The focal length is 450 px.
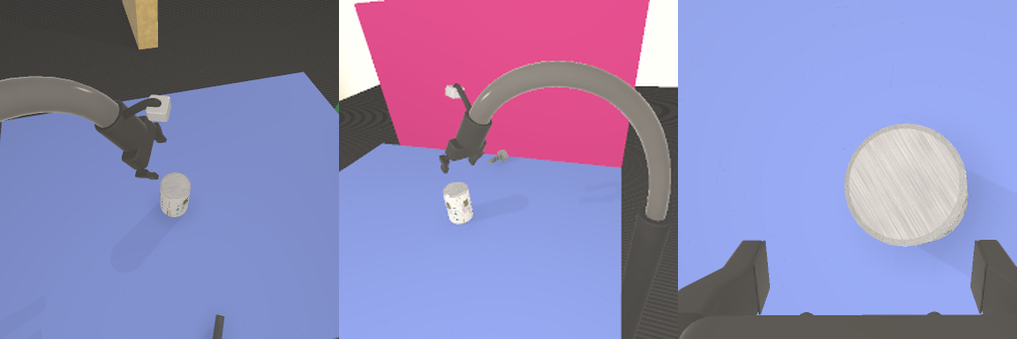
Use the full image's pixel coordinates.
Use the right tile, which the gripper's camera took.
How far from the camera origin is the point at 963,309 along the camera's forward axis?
0.35 m

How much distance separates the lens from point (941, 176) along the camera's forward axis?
0.854ft

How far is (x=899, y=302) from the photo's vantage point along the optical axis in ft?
1.20

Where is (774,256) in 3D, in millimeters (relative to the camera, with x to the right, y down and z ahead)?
(-63, 76, 398)

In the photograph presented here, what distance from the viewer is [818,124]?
1.325 ft

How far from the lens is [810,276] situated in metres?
0.39

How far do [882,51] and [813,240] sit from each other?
17.4 cm

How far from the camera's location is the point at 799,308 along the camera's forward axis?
386mm

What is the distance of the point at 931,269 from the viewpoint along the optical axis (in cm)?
36.1

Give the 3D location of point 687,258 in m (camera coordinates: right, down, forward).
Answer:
(-0.144, 0.081, 0.420)

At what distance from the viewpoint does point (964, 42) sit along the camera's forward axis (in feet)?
1.24
